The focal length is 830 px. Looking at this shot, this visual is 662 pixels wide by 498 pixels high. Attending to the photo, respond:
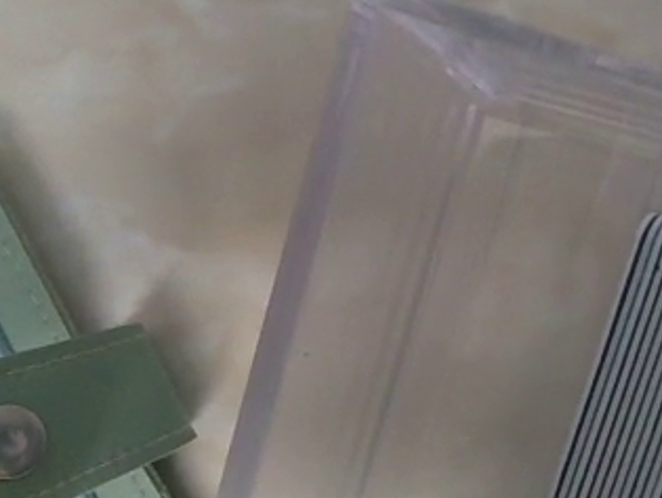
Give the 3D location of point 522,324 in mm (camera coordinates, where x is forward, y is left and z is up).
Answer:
(140, -33, -13)

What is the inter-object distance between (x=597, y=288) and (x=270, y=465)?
65mm

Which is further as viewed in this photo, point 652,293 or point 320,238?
point 320,238

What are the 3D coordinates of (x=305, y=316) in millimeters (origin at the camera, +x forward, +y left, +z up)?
(144, 4, -12)

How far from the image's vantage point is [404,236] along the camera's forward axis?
14.1cm

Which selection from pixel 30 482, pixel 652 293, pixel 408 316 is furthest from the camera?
pixel 408 316

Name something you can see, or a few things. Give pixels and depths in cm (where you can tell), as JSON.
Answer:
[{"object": "credit cards", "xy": [635, 490], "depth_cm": 8.2}, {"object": "clear box", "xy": [404, 406]}]

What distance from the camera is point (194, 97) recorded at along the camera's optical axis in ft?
0.469

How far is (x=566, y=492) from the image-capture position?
0.084 meters

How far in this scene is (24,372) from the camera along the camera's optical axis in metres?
0.122

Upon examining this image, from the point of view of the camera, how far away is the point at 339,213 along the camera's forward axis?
142 millimetres

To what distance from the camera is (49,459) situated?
0.401ft

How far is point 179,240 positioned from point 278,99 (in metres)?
0.030

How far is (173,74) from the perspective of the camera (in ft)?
0.469

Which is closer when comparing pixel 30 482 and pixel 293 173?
pixel 30 482

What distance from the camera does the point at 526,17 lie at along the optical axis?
0.136m

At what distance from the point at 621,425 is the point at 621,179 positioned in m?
0.064

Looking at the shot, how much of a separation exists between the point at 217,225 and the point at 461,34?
5.2 cm
